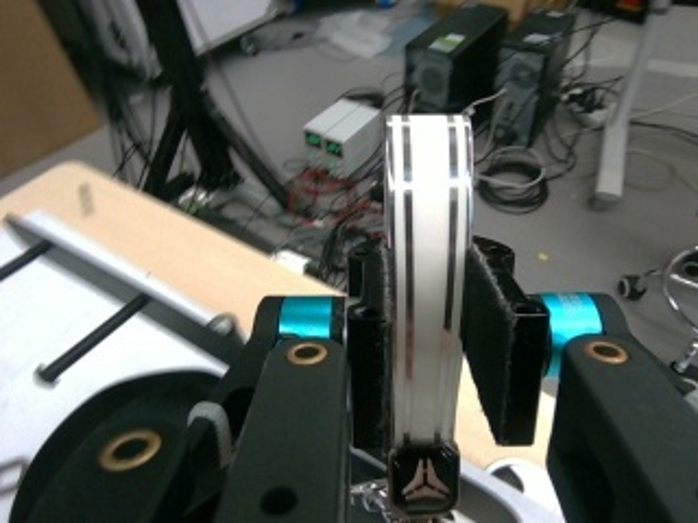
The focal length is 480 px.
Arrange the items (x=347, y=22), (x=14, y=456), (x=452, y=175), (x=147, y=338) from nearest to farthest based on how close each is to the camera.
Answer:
(x=452, y=175), (x=14, y=456), (x=147, y=338), (x=347, y=22)

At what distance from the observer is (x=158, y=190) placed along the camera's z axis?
1.29 metres

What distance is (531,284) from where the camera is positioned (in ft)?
3.86

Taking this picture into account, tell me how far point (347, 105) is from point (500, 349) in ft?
5.14

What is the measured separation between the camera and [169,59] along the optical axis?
110.8 centimetres

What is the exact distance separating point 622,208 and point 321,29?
1705mm

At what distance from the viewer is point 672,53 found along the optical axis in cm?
182.5

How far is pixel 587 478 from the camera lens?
0.06 meters

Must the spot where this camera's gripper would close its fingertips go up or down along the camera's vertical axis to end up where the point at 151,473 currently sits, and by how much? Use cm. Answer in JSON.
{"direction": "down", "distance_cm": 1.6}

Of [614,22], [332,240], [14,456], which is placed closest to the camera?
[14,456]

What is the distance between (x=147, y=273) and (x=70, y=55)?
6.234ft

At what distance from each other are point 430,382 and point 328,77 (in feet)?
6.88

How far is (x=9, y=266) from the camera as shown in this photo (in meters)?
0.22

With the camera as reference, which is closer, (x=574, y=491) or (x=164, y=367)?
(x=574, y=491)

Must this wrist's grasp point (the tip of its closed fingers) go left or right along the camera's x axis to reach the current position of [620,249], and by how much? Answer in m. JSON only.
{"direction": "right", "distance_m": 0.704}

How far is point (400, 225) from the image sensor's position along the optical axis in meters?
0.09

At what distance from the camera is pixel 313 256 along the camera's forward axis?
50.86 inches

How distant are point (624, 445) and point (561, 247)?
1313 mm

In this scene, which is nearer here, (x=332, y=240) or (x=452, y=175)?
(x=452, y=175)

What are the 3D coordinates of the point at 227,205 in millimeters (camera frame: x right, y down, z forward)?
(-367, -170, 1471)

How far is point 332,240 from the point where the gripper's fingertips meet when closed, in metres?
1.19

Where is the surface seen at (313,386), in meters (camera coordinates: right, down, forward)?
(-0.005, 0.016, 0.062)

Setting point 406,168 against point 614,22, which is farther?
point 614,22

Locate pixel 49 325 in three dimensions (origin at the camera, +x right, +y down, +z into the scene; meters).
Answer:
(-0.260, 0.056, 0.427)

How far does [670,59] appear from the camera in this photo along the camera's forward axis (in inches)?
70.61

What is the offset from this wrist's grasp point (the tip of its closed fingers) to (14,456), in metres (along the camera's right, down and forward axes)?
(-0.252, 0.132, 0.237)

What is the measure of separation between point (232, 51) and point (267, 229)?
132.3 centimetres
